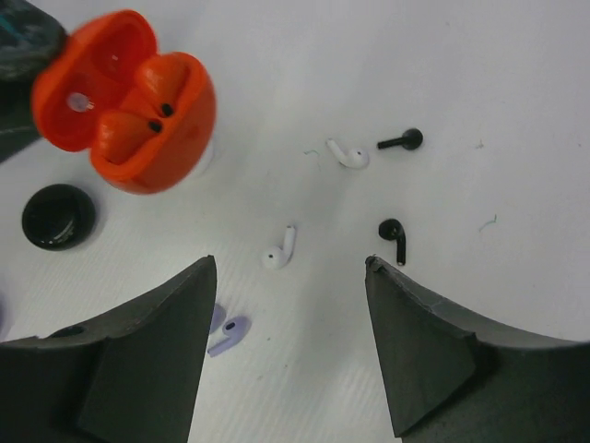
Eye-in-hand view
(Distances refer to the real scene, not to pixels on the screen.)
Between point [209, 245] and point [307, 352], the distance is 10.0 cm.
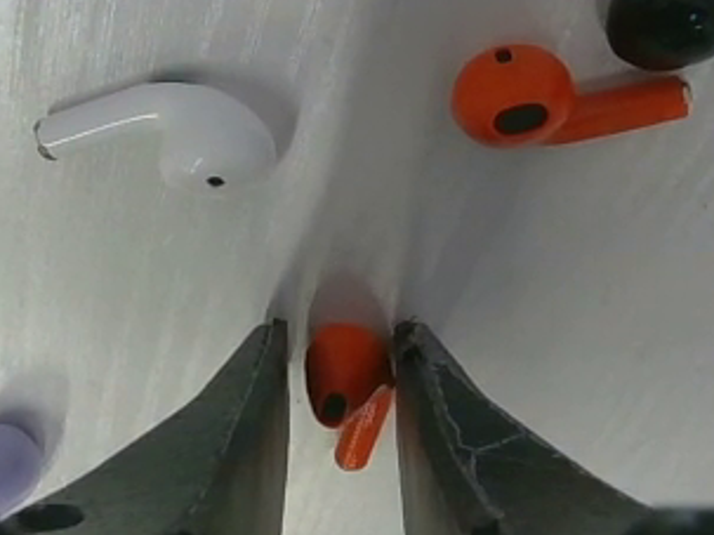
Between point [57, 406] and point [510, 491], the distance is 10.1 cm.
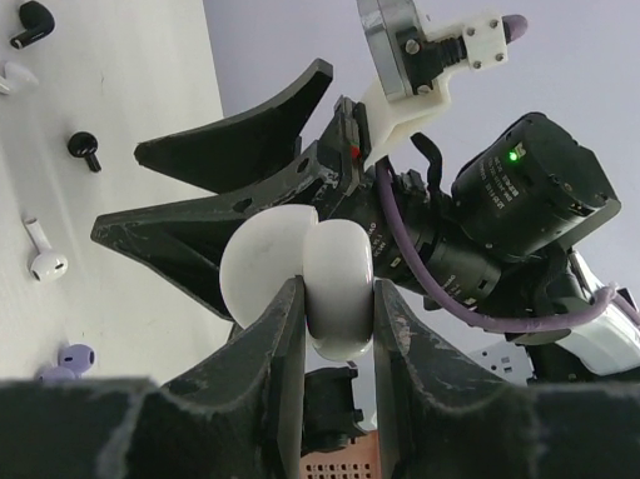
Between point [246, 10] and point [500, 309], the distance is 61.5 cm.
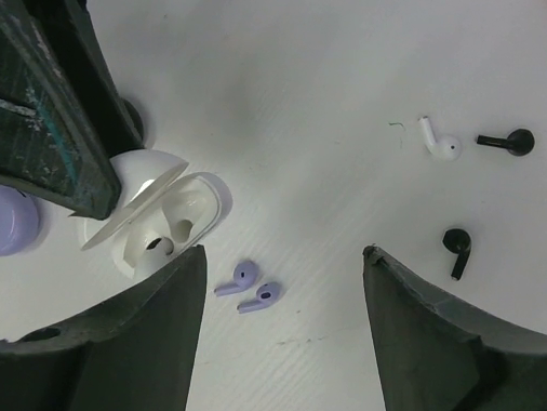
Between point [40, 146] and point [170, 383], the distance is 7.9 cm.
